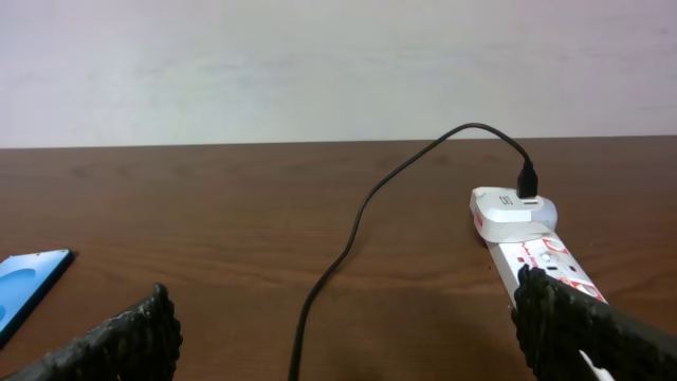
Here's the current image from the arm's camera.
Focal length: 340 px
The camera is 24.7 centimeters above the table.
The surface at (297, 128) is 2.7 centimeters above the table.
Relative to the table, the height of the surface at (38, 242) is 0.0 centimeters.
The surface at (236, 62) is 14.7 centimeters above the table.
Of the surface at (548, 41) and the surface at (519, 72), the surface at (519, 72) is lower.
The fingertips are 16.9 centimeters off the table.
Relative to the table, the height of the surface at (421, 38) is 16.6 centimeters.
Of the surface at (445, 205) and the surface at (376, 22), the surface at (376, 22) is higher.
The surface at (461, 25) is 18.2 centimeters above the table.
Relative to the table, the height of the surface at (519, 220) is 5.2 centimeters.
